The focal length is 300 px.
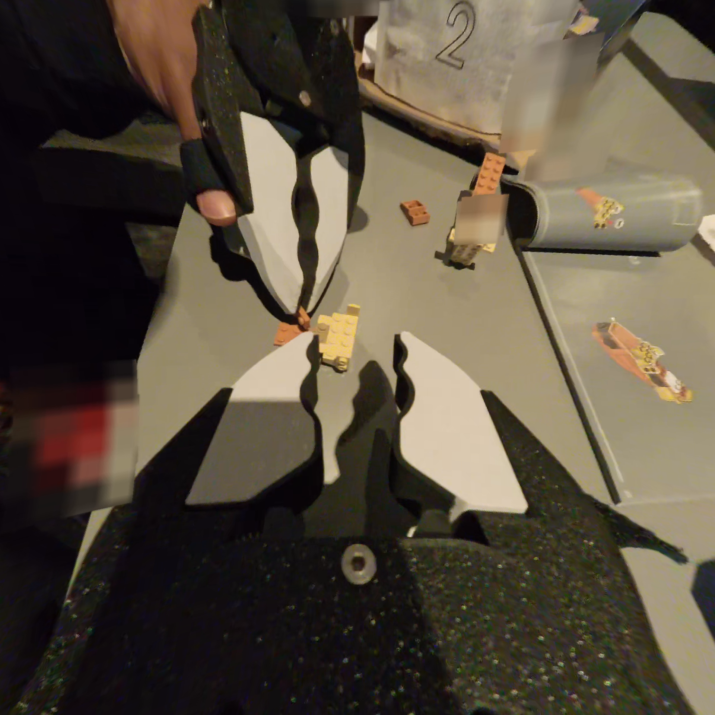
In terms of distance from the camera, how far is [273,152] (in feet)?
0.469

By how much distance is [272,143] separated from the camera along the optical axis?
5.60 inches

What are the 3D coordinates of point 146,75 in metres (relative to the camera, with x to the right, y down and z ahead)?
(-0.112, -0.149, 0.159)

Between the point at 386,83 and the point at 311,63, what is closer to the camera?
the point at 311,63

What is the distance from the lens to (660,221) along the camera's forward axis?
0.226 m

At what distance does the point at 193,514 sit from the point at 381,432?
4.74 inches

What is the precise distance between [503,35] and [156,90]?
0.281 metres

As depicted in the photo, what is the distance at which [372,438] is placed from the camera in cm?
16.9

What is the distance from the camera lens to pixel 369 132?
0.303 meters

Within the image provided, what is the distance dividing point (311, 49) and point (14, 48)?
18.0cm

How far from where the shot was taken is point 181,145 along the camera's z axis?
0.457 ft

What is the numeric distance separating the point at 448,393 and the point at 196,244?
0.697 ft

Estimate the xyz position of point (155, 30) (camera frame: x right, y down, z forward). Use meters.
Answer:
(-0.097, -0.157, 0.144)

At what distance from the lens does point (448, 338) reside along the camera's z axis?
20.4 centimetres

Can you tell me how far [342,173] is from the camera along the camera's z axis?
6.83 inches

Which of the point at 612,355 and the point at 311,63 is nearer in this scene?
the point at 311,63

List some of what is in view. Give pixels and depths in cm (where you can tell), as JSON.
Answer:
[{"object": "orange flat plate", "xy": [284, 333]}, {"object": "brown small brick", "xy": [414, 212], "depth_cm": 24.8}, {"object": "paper bag", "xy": [445, 57], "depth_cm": 28.2}, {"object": "curled page", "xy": [604, 220], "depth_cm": 22.3}, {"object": "open instruction booklet", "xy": [619, 367], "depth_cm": 20.3}]

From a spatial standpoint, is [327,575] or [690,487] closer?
[327,575]
